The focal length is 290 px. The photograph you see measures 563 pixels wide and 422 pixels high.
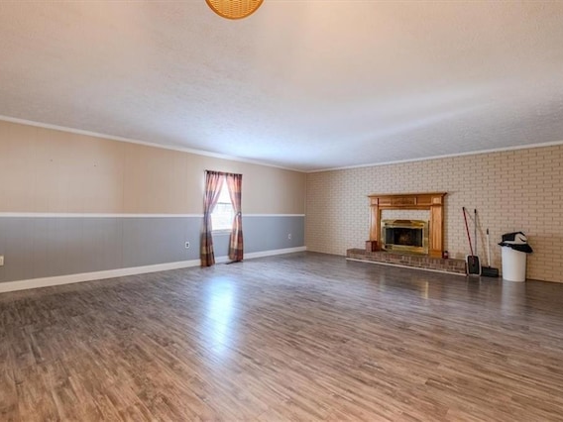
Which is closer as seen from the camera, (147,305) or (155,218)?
(147,305)

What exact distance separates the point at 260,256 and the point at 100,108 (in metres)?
5.04

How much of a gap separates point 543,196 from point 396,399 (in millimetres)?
5580

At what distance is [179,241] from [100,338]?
3533mm

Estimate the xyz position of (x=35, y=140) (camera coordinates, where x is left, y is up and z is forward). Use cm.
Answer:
(383, 110, 454)

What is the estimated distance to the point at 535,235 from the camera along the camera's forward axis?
17.9 ft

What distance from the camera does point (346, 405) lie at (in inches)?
71.9

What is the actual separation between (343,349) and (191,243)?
4.61m

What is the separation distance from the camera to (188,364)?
2.31 m

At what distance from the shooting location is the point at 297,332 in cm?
295

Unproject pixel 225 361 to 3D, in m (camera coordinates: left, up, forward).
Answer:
(0.45, -1.22, 2.36)

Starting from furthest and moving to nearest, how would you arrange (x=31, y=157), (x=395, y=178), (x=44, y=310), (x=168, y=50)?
1. (x=395, y=178)
2. (x=31, y=157)
3. (x=44, y=310)
4. (x=168, y=50)

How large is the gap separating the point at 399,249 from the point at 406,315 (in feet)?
12.9

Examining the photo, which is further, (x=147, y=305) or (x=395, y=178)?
(x=395, y=178)

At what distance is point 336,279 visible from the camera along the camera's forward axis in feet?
17.3

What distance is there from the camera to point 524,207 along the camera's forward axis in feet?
18.2

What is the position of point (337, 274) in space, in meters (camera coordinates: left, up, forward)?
(-1.10, -1.25, 5.69)

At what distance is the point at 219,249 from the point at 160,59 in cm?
490

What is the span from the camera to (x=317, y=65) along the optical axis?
8.69 feet

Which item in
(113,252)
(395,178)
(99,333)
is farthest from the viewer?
(395,178)

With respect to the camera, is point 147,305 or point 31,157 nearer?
point 147,305

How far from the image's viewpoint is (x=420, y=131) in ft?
15.2

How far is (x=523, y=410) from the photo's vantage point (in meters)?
1.78
